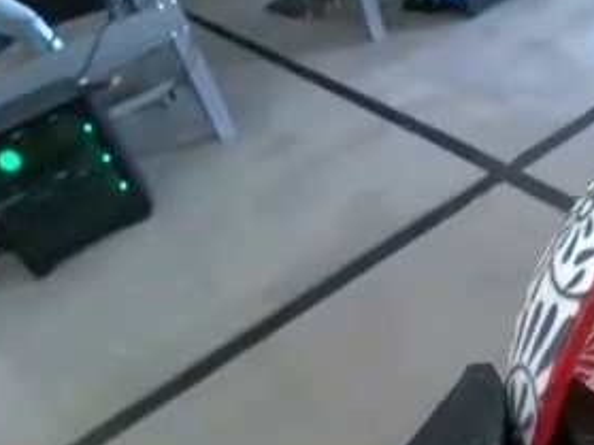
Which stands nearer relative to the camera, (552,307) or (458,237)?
(552,307)

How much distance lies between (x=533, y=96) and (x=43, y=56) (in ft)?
6.155

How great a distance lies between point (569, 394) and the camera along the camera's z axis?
0.084 meters

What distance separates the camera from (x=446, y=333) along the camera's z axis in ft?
5.677

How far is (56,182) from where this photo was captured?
280.1cm

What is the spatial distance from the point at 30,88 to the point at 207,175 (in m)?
0.688

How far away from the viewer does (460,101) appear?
2705 mm

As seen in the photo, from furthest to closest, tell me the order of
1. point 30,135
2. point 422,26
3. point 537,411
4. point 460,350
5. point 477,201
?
point 422,26
point 30,135
point 477,201
point 460,350
point 537,411

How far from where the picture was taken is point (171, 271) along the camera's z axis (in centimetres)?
249.9

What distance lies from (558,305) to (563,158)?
87.68 inches

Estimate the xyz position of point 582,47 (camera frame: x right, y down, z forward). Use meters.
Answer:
(1.183, -0.738, 2.750)

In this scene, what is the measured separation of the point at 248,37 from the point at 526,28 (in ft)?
5.536

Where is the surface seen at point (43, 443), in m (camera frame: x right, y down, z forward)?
(-0.668, 0.605, 2.016)

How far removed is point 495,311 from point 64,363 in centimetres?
134.8

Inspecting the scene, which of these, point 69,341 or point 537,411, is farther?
point 69,341

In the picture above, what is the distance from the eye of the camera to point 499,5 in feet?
11.053

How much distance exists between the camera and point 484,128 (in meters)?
2.475

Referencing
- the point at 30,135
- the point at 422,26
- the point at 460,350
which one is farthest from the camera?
the point at 422,26

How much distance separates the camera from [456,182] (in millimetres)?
2300

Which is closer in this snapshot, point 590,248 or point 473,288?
point 590,248

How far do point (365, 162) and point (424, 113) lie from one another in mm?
333

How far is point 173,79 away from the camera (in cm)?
326.8

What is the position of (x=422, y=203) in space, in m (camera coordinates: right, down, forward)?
(0.420, -0.065, 2.273)
